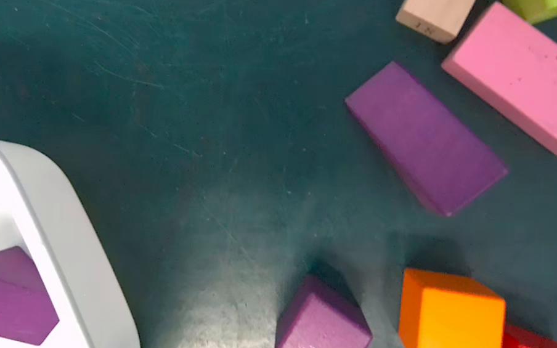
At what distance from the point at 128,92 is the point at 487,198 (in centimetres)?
17.3

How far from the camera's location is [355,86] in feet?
0.656

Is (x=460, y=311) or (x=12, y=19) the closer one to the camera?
(x=460, y=311)

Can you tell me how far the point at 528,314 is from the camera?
0.200 m

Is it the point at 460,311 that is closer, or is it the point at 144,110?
the point at 460,311

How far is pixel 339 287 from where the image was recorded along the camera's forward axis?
20.1 cm

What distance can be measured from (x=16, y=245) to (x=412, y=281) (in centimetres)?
19.3

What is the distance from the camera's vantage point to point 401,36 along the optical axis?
0.200m

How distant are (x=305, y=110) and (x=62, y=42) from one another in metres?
0.129

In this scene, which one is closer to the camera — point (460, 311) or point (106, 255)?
point (460, 311)

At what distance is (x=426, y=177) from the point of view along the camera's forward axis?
0.180m

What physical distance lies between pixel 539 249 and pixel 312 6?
142 millimetres

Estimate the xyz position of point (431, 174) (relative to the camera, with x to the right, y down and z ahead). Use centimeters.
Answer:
(6.0, 0.0, 17.9)

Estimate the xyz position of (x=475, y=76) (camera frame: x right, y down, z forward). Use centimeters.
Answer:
(7.9, -3.8, 18.5)

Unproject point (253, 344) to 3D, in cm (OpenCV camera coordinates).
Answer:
(-1.3, 7.5, 20.1)

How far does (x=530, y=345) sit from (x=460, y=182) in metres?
0.063

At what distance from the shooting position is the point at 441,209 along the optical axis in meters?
0.176

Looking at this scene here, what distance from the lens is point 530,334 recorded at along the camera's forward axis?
0.192 metres

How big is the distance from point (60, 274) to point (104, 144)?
3.13 inches

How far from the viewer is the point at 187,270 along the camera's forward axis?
201 mm

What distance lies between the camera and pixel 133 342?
0.607ft
